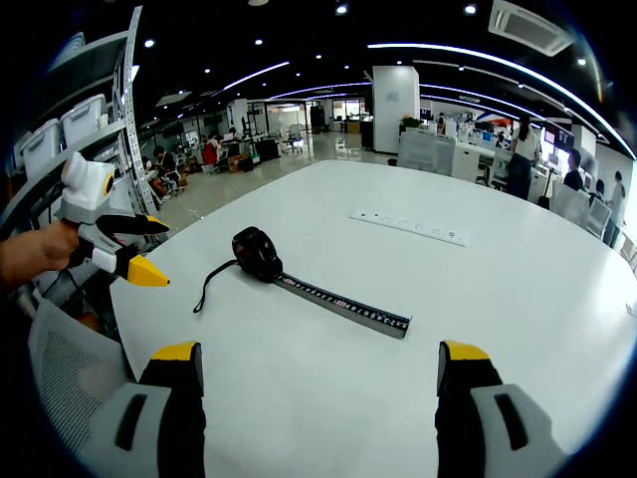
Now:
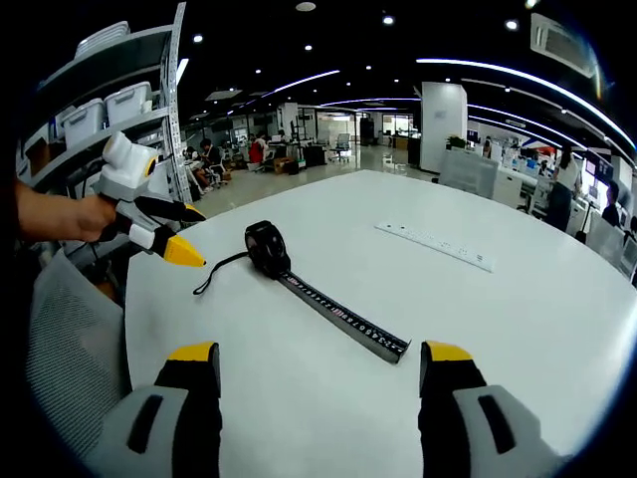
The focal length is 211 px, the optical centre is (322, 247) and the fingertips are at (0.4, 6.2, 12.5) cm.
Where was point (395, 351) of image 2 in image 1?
[400, 327]
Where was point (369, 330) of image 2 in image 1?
[373, 313]
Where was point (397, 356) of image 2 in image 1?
[403, 331]
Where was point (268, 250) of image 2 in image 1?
[261, 256]
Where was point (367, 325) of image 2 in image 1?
[371, 310]
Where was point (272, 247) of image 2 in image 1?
[264, 252]
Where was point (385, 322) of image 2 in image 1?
[382, 302]
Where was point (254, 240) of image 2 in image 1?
[242, 247]
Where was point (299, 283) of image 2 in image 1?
[295, 282]
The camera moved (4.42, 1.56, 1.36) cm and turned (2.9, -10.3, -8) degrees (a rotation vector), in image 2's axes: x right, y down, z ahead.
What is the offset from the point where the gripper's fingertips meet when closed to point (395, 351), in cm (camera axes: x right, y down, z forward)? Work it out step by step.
Match in image 1: (400, 327)
Lens distortion: noticeable, but triangulation still works here
Without the rotation = (400, 327) rotated by (-2.9, 10.3, 8) degrees = (435, 361)
Disparity in x = 435 - 395 = 40 px
Pixels from centre = 435 - 322 = 113 px
Depth = (focal length * move right - pixels from centre * move ahead) / disparity = (211 * 4.42 - 113 * 1.36) / 40 = (932.62 - 153.68) / 40 = 778.94 / 40 = 19.5 cm
Right of the camera ~ 7.7 cm
Down from the camera ~ 11.1 cm
From the fingertips = (right, down, depth) - fingertips = (7.7, 11.1, 19.5) - (0.4, 6.2, 12.5) = (7.3, 4.9, 7.0) cm
Between the fingers? no
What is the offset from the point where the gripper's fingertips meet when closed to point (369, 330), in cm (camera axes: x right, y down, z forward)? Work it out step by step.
Match in image 1: (373, 313)
Lens distortion: small
Without the rotation = (373, 313) rotated by (-2.9, 10.3, 8) degrees = (405, 339)
Disparity in x = 405 - 369 = 36 px
Pixels from centre = 405 - 322 = 83 px
Depth = (focal length * move right - pixels from centre * move ahead) / disparity = (211 * 4.42 - 83 * 1.36) / 36 = (932.62 - 112.88) / 36 = 819.74 / 36 = 22.8 cm
Right of the camera ~ 5.5 cm
Down from the camera ~ 9.7 cm
From the fingertips = (right, down, depth) - fingertips = (5.5, 9.7, 22.8) - (0.4, 6.2, 12.5) = (5.1, 3.5, 10.3) cm
Between the fingers? no
